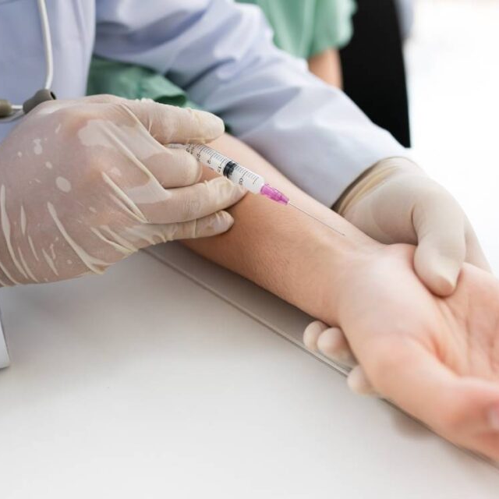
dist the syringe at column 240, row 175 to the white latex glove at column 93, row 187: 77 mm
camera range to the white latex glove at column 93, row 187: 584 mm
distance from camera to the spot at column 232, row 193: 636 mm
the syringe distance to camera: 608 mm
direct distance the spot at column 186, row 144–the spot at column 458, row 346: 188 mm
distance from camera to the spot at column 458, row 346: 530 mm
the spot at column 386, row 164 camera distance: 661 mm
